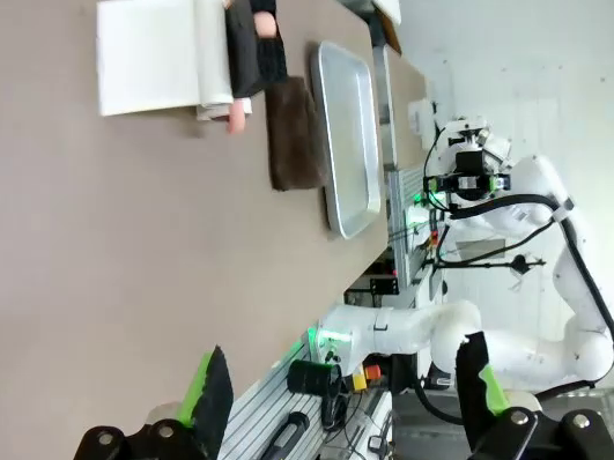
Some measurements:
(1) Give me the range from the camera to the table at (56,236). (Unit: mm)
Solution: 274 mm from the camera.
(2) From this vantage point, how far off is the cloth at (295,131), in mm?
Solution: About 591 mm from the camera.
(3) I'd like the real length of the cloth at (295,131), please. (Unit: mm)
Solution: Roughly 164 mm at its longest.
